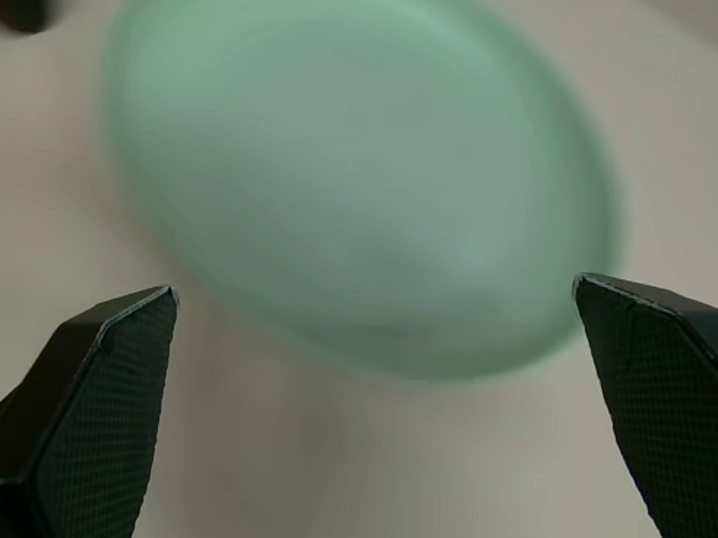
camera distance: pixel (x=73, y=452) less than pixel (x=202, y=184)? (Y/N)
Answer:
Y
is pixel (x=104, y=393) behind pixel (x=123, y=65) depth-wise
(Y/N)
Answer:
N
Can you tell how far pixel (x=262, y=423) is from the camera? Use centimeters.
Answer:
Roughly 14.5 cm.
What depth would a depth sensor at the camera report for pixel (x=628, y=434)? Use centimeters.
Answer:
It's about 8.8 cm away.
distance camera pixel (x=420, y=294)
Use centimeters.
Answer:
Maybe 19.8 cm.
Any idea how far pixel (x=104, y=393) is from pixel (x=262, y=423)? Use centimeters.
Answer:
Just about 8.0 cm.
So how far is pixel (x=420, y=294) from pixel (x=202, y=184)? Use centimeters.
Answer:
About 8.1 cm.
